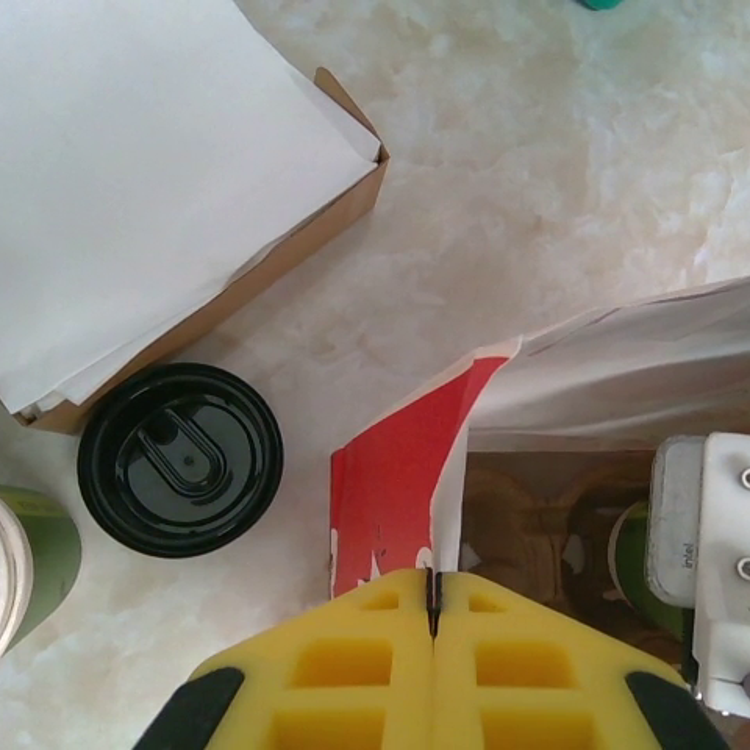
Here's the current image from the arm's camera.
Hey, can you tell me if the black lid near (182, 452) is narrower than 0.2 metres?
Yes.

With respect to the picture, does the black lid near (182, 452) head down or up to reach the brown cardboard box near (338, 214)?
up

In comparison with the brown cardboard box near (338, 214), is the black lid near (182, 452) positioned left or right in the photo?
left

